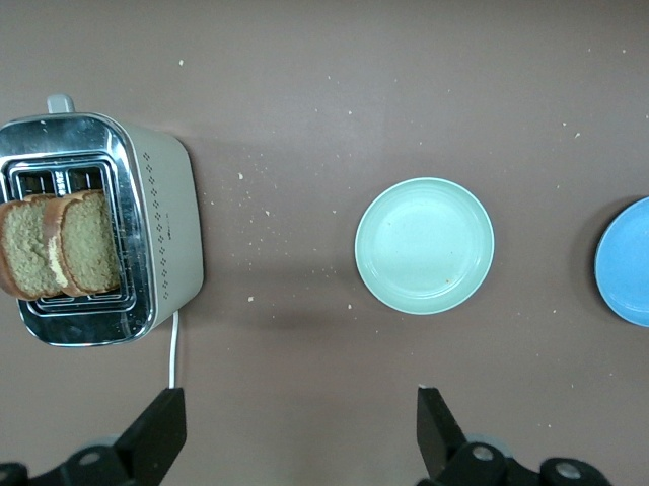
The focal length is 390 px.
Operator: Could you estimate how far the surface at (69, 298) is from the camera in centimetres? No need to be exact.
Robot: about 42 cm
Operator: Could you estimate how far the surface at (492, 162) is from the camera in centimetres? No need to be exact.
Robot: about 56 cm
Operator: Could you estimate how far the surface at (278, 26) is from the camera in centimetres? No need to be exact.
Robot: about 54 cm
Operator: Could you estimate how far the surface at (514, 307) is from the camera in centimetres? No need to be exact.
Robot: about 59 cm
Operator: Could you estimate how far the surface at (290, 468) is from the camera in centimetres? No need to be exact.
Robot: about 65 cm
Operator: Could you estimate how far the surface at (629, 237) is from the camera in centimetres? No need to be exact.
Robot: about 57 cm
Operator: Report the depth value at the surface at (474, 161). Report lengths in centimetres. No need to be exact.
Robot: about 56 cm
